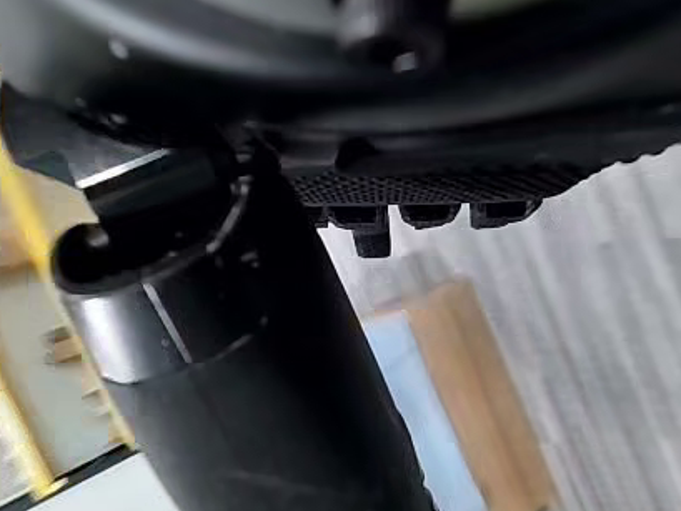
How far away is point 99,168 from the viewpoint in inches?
2.44

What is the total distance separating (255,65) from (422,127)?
19 mm

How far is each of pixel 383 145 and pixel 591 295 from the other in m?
0.894

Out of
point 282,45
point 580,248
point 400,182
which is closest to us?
point 282,45

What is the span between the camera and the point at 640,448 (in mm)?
836

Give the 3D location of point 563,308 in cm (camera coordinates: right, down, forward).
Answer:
(41.1, 9.9, 89.5)

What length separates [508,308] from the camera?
3.313ft

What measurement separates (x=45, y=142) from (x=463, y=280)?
102.5cm

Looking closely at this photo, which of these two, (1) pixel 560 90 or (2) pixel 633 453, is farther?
(2) pixel 633 453

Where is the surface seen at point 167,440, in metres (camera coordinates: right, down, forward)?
(-0.021, 0.022, 0.059)

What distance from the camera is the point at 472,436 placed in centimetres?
93.8

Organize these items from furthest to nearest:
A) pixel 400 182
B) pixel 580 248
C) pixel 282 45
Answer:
pixel 580 248 > pixel 400 182 > pixel 282 45

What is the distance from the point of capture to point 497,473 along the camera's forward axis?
0.939m

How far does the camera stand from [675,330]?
0.737 meters

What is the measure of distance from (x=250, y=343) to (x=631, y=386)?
3.107 feet

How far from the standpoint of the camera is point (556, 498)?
1.050 metres

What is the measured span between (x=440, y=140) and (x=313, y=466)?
4.2cm

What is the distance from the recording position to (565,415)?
3.156 ft

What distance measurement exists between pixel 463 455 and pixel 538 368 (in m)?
0.238

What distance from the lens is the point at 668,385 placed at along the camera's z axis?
30.13 inches

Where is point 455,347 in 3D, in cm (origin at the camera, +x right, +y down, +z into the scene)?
(23.0, 18.5, 97.6)

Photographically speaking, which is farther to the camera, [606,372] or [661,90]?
[606,372]

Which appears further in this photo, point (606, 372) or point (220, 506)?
point (606, 372)
